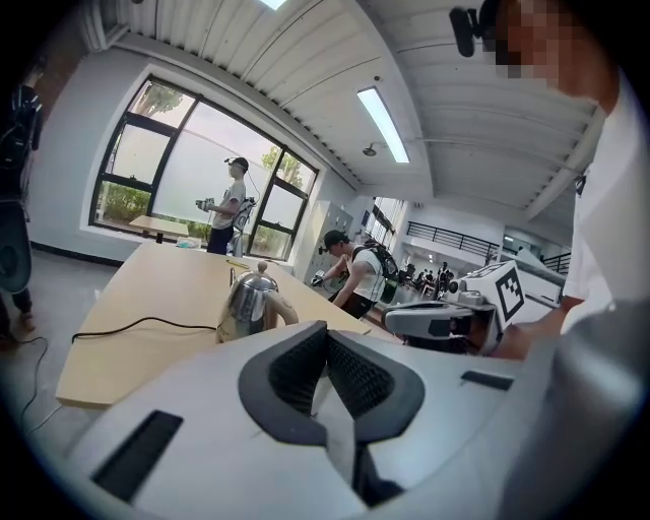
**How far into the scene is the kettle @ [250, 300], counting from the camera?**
The camera is 300 mm from the kettle @ [250, 300].

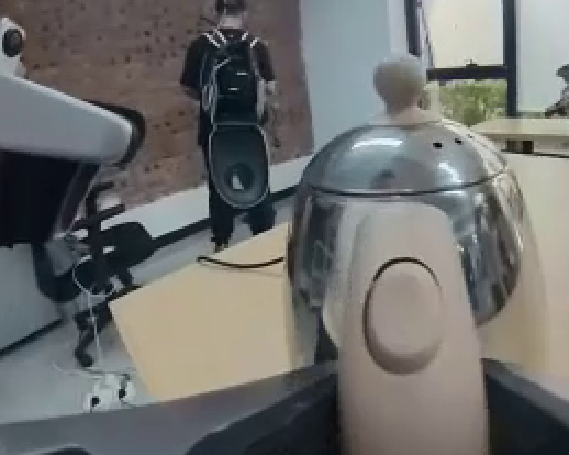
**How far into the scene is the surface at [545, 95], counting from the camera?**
The camera is 1681 mm from the surface at [545, 95].

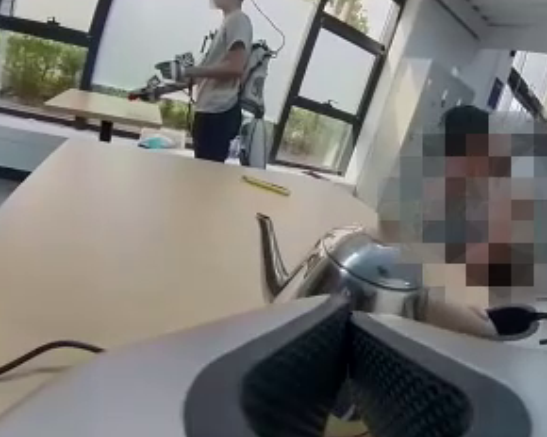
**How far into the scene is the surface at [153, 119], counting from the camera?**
The camera is 1520 mm from the surface at [153, 119].

